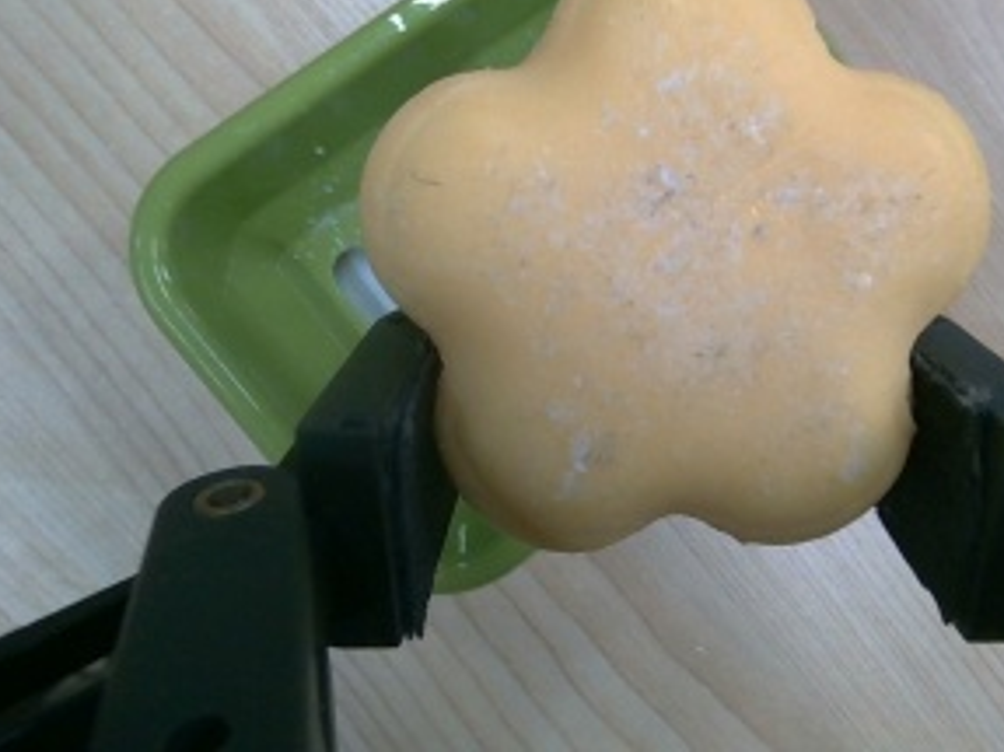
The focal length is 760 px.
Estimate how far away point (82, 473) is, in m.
0.155
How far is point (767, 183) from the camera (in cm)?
6.6
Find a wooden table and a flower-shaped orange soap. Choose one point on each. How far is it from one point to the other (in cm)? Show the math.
Wooden table: pixel (29, 106), depth ≈ 15.5 cm
Flower-shaped orange soap: pixel (680, 236), depth ≈ 6.7 cm
Gap across the image ≈ 13.1 cm
Depth gap = 15.5 − 6.7 = 8.8 cm
Distance = √(gap across the image² + depth gap²) = √(13.1² + 8.8²) = 15.8 cm
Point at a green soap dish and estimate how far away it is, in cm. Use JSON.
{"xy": [250, 246], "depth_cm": 14.3}
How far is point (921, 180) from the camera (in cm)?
6.7
